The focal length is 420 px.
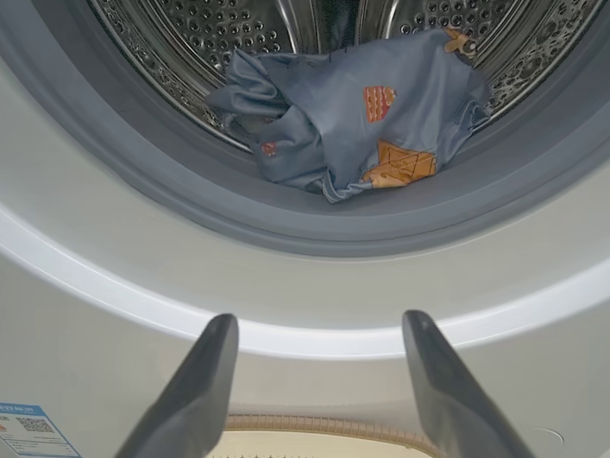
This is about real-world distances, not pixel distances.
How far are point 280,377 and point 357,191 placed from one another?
0.15 metres

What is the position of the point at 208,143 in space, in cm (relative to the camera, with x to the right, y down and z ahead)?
(-5.9, -5.1, 26.0)

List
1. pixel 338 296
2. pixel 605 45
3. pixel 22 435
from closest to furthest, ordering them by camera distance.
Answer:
1. pixel 605 45
2. pixel 338 296
3. pixel 22 435

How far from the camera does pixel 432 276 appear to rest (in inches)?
10.45

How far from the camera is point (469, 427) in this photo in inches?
2.75

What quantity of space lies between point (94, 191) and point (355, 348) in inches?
7.45

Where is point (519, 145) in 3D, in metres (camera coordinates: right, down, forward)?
(0.115, -0.045, 0.228)

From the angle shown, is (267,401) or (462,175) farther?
(267,401)

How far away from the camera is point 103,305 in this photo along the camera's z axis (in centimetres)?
26.2

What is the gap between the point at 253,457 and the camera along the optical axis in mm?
351

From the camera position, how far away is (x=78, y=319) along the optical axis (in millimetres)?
273

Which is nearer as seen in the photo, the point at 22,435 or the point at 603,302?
the point at 603,302

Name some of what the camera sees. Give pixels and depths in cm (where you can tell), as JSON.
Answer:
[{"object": "blue label", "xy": [22, 429], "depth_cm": 37.9}, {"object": "perforated steel drum", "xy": [173, 0]}, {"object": "grey rubber seal", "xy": [147, 162], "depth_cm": 22.1}, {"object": "clothes", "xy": [355, 120], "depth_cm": 24.0}]

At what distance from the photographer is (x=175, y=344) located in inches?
11.16

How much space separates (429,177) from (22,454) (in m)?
0.47

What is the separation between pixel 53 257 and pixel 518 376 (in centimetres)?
31.9

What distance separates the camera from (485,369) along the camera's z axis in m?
0.29

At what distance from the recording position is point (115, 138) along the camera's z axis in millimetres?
213
